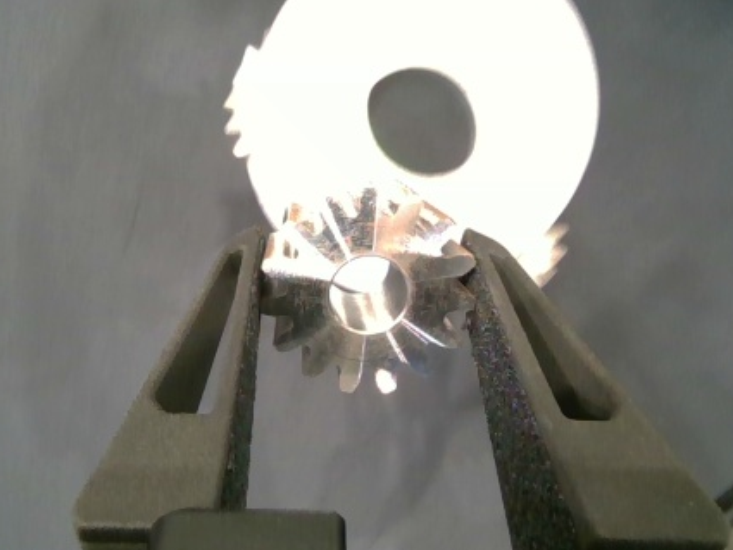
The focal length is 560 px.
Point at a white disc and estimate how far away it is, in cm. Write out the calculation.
Position in the image: (469, 16)
Edge pixels: (241, 69), (597, 112)
Apparent size = sqrt((597 - 241)**2 + (112 - 69)**2) = 359 px
Real size ~ 14.8 cm
Depth = focal length * real size / apparent size = 560 * 14.8 / 359 = 23.1 cm
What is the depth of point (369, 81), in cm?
22.4
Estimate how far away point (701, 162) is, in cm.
24.6
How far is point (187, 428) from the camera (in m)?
0.074
